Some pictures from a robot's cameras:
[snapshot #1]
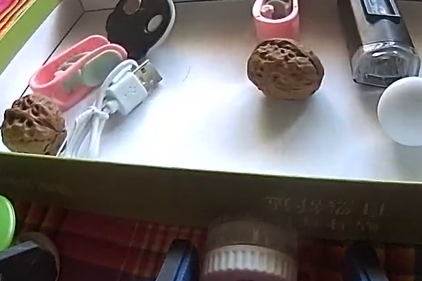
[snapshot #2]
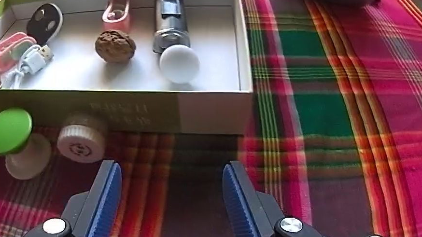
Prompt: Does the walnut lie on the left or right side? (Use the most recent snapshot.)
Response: left

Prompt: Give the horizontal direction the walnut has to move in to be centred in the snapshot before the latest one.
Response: left

